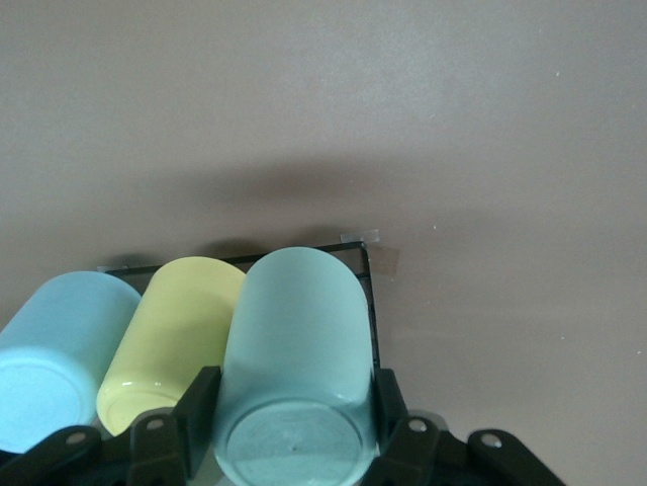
Input: need distance the spot at (124, 75) to the yellow cup seen at (171, 338)
Answer in cm.
Output: 20.8 cm
Input: Camera-wise, the mint cup seen at (293, 353) or the yellow cup seen at (171, 338), which is closer?
Output: the mint cup
Input: From where this photo was taken, how far away is the spot at (362, 48)? Answer in cm.
Output: 27.1 cm
Input: Less than 40 cm from the camera: is that where the spot at (602, 82) is? (yes/no)
Output: yes
